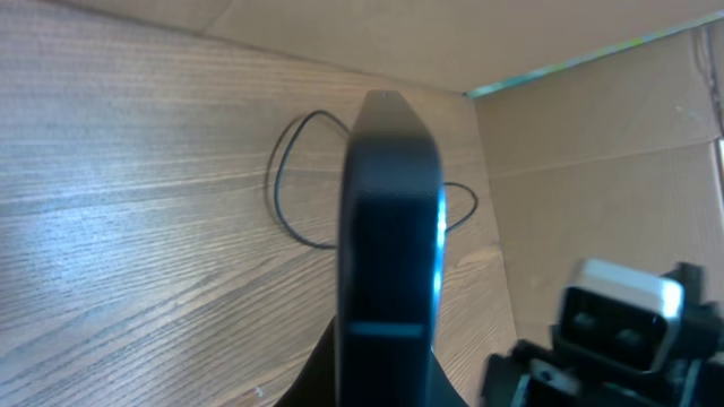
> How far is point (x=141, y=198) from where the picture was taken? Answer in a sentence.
The camera sees point (x=141, y=198) at a depth of 0.337 m.
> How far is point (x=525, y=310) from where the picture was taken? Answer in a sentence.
The camera sees point (x=525, y=310) at a depth of 0.947 m.
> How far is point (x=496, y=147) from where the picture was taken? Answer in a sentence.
The camera sees point (x=496, y=147) at a depth of 0.936 m.
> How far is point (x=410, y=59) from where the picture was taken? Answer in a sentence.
The camera sees point (x=410, y=59) at a depth of 0.604 m.
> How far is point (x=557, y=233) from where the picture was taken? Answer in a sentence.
The camera sees point (x=557, y=233) at a depth of 0.873 m.
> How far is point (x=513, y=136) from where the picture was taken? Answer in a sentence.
The camera sees point (x=513, y=136) at a depth of 0.907 m.
